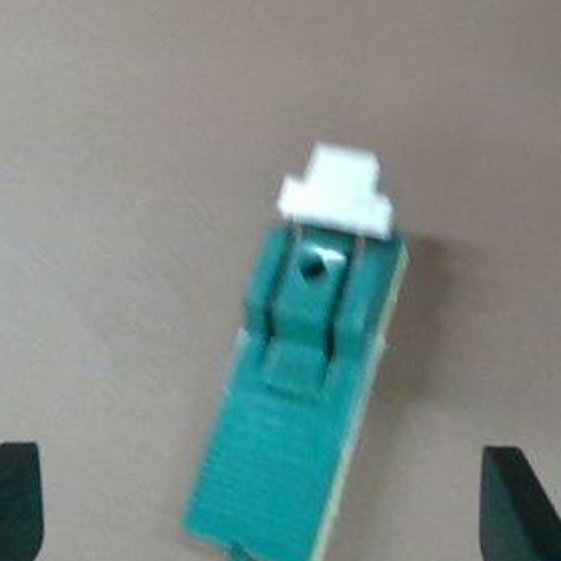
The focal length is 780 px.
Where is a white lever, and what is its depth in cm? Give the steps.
Location: (337, 189)
Opposite edges: (332, 227), (348, 148)
Size in the image = sqrt((348 - 332)^2 + (227 - 148)^2) = 81 px
Physical size: about 2.9 cm
Distance from the camera = focal length * physical size / size in the image = 780 * 2.9 / 81 = 27.9 cm
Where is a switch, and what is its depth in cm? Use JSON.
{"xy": [299, 401], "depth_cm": 25.6}
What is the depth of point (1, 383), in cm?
31.2
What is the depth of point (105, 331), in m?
0.314
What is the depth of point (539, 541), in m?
0.118
